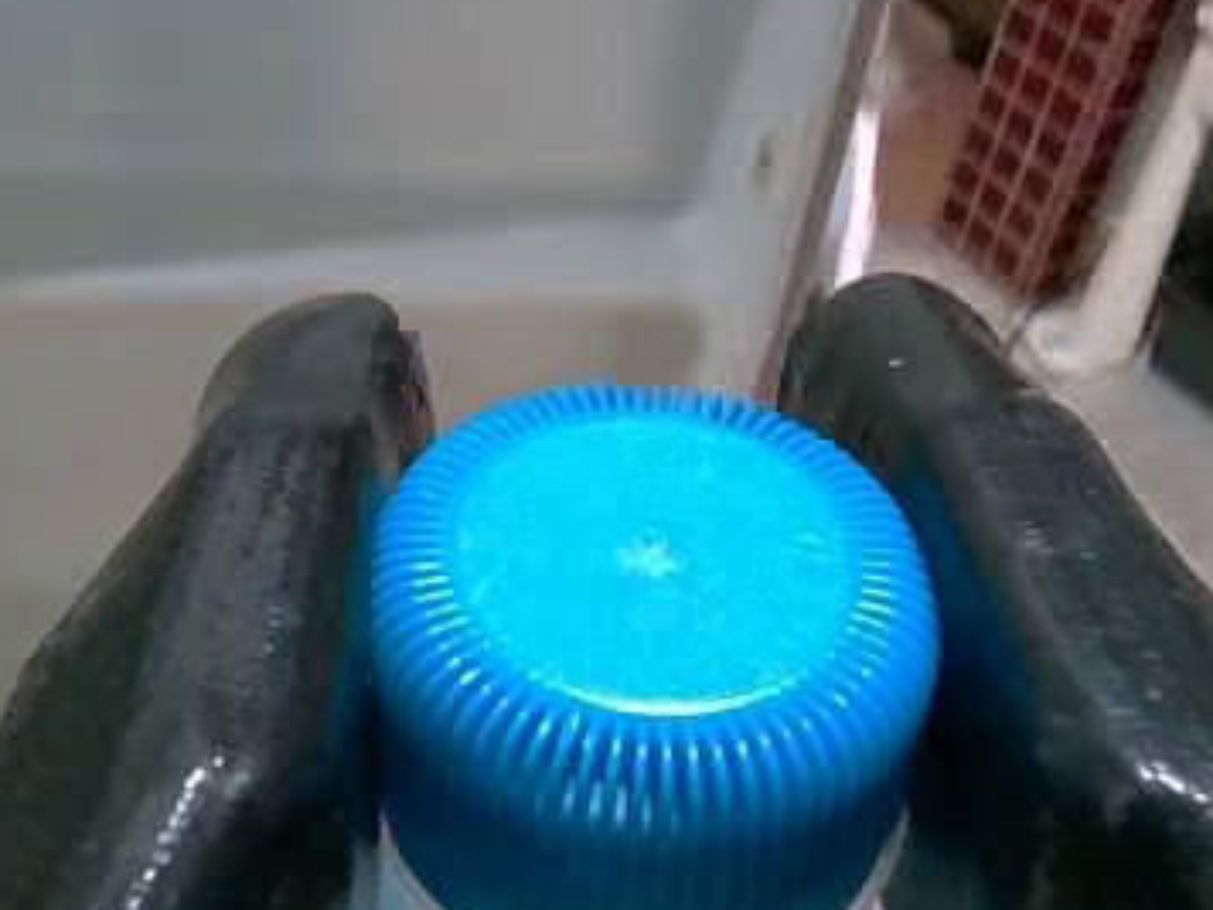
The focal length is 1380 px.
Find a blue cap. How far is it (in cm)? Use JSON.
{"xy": [655, 625], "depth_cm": 6.7}
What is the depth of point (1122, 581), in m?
0.064
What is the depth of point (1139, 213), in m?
1.465
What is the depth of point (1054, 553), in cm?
6.6
